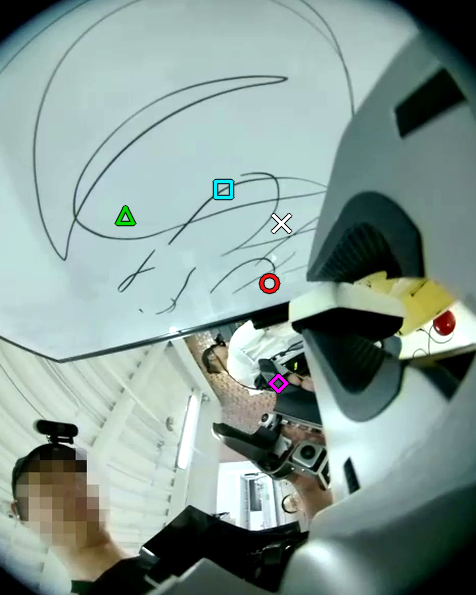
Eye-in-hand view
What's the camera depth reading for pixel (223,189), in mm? 81 mm
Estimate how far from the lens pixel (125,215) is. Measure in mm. 76 mm
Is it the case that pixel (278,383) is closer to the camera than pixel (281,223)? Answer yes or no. No
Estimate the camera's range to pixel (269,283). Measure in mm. 165 mm
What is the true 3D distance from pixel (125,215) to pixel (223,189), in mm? 63 mm
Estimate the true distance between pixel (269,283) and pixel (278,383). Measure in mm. 144 mm
